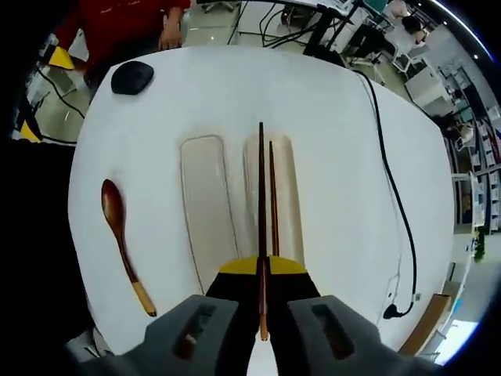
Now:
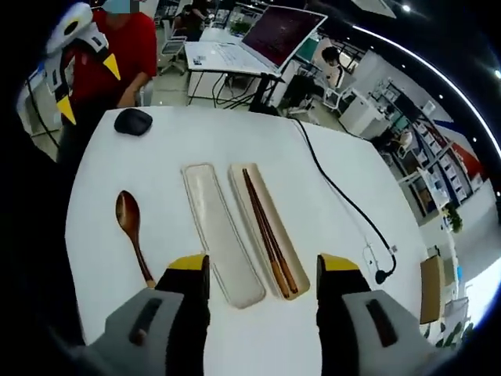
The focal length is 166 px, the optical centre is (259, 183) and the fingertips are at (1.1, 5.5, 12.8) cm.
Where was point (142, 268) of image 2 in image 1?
[127, 267]
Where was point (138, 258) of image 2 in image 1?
[124, 256]
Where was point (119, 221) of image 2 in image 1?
[104, 212]
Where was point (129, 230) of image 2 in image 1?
[113, 225]
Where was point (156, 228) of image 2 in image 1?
[142, 222]
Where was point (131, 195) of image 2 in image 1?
[114, 184]
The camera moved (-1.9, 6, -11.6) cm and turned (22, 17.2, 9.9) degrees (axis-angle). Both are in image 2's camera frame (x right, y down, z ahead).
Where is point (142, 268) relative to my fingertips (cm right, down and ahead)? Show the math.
Match in image 1: (127, 267)
Lens distortion: too large to triangulate
Estimated depth ≈ 15.1 cm
Right of the camera ≈ -15.0 cm
Down from the camera ≈ 10.9 cm
Offset = (right, down, depth) - fingertips = (-15.0, 10.9, 15.1) - (1.1, 5.5, 12.8) = (-16.1, 5.4, 2.3) cm
Between the fingers? no
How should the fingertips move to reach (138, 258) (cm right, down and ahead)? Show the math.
Match in image 1: (124, 256)
Lens distortion: too large to triangulate
Estimated depth ≈ 15.6 cm
Right of the camera ≈ -15.6 cm
Down from the camera ≈ 9.7 cm
Offset = (right, down, depth) - fingertips = (-15.6, 9.7, 15.6) - (1.1, 5.5, 12.8) = (-16.7, 4.2, 2.8) cm
Between the fingers? no
